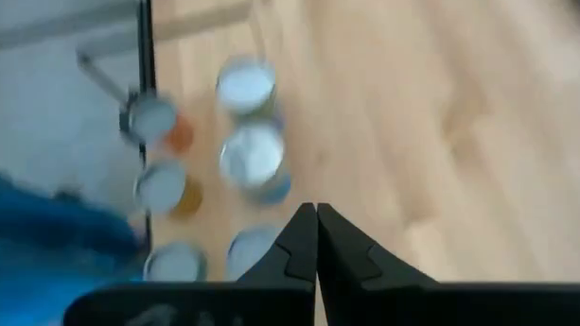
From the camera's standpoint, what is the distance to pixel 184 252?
0.358m

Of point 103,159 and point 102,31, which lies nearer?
point 103,159

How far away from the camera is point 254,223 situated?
0.386 meters

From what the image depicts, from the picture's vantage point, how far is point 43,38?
162.8 centimetres

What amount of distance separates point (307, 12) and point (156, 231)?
0.427 m

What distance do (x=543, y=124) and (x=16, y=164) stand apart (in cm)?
189.6

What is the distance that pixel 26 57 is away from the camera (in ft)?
5.246

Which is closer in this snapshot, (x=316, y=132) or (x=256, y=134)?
(x=256, y=134)

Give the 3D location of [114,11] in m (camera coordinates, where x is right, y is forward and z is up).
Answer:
(-0.948, 1.626, 0.815)

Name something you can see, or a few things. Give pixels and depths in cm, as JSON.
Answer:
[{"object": "cans", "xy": [253, 151], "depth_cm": 30.7}]

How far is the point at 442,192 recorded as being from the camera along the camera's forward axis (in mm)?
412

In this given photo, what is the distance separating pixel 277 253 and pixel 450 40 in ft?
1.749

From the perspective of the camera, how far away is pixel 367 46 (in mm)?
493

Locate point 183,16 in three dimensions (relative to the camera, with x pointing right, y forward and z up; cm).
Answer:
(-19.7, 55.7, 27.0)

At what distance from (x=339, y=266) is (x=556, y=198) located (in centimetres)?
46.1

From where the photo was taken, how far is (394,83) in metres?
0.469

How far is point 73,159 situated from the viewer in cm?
137.6

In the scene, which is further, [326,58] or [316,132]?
[326,58]
